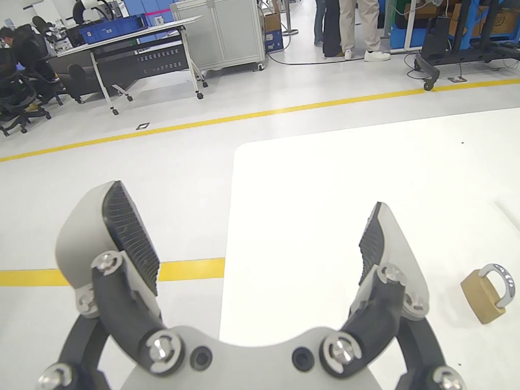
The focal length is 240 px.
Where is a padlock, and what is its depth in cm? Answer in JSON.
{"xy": [482, 302], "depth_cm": 22.3}
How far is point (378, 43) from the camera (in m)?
2.614
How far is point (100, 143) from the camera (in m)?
2.321
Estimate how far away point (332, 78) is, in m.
2.462
